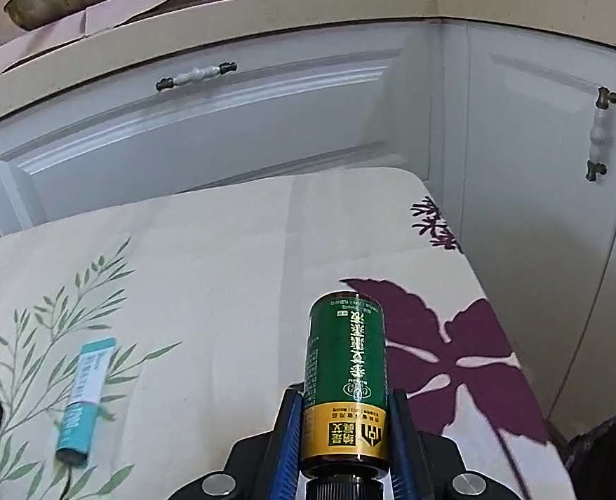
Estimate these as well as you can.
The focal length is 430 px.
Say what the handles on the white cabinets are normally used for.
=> Pulling the cabinets open
Estimate the distance between the camera and point x=226, y=207. Use cm. Digits only.
=> 35.2
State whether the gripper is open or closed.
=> Closed around a bottle
I want to know how far point x=274, y=416 is from the camera. Use cm. Digits only.
=> 17.4
Guess how far the floral worktop at x=219, y=235 is from the lens. Use cm. Digits only.
=> 31.3
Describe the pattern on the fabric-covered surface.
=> It has green leafy sprigs and dark purple flowers on an off-white background.
